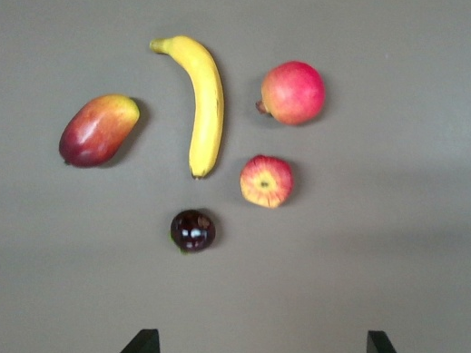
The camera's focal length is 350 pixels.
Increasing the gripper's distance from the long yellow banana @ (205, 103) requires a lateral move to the right.
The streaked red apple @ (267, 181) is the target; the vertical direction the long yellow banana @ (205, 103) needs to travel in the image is down.
